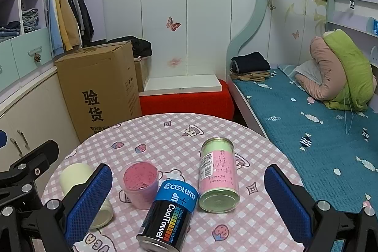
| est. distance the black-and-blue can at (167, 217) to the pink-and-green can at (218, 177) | 10.1 cm |
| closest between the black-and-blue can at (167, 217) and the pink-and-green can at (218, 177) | The black-and-blue can |
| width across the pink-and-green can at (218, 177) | 6.5 cm |
